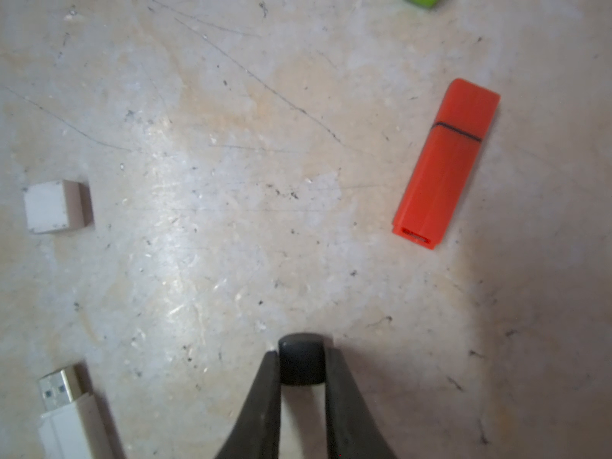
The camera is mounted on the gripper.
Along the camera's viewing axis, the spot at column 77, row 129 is 0.10 meters out.
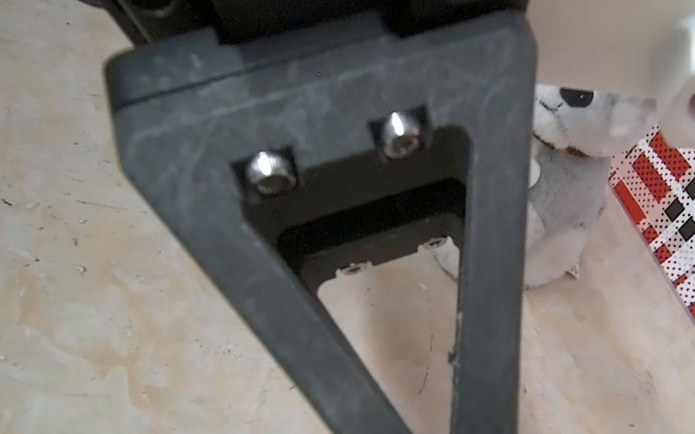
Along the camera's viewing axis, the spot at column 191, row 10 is 0.09 meters out.
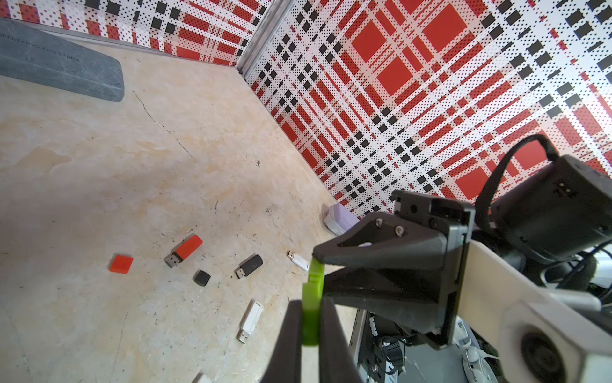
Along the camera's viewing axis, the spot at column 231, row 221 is 0.39 meters out.
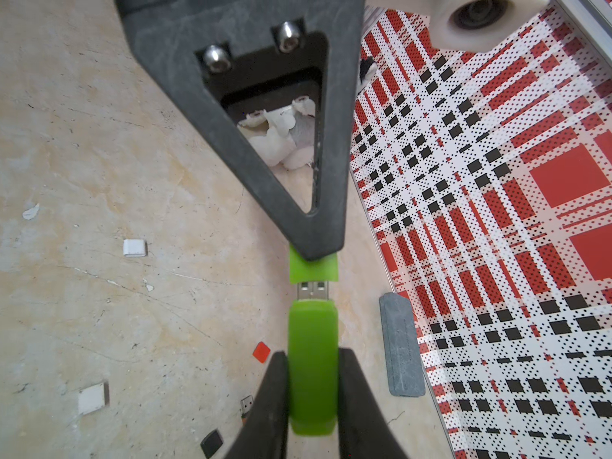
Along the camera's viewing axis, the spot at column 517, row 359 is 0.45 meters out.
